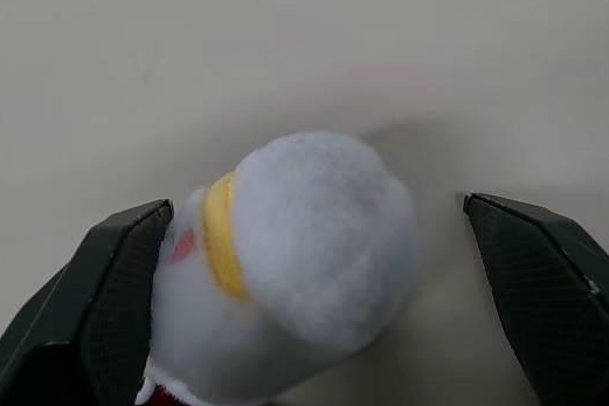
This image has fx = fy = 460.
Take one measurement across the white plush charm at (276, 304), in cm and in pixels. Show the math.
Physical size ≈ 3.8 cm
Edges: (206, 188), (318, 373)
Apparent size = √((318 - 206)² + (373 - 188)²) = 216 px
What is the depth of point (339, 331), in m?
0.07
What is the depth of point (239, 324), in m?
0.08
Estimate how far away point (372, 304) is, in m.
0.07
